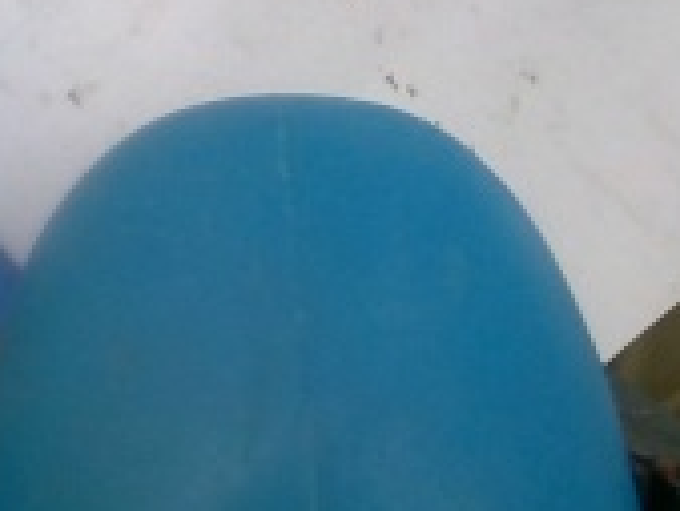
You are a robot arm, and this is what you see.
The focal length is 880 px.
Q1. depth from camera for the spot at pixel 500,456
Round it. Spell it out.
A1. seven centimetres

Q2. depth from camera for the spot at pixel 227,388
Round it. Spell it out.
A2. seven centimetres

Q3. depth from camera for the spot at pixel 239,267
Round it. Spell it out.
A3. eight centimetres

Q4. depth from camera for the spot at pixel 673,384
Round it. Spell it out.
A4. fifty-six centimetres

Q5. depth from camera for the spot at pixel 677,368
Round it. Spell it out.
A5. fifty-six centimetres

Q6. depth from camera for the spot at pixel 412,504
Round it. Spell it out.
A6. seven centimetres

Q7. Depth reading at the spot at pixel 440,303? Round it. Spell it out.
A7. eight centimetres

